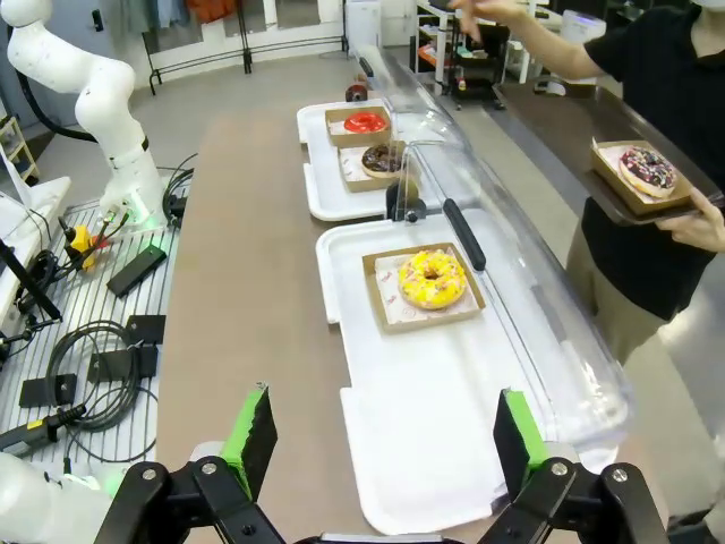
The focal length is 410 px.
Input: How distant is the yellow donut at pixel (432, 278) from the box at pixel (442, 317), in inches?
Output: 2.7 in
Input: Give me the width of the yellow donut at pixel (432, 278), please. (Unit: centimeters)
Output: 9.2 cm
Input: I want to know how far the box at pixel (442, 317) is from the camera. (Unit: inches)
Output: 20.8 in
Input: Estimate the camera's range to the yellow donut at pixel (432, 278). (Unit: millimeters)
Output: 573 mm
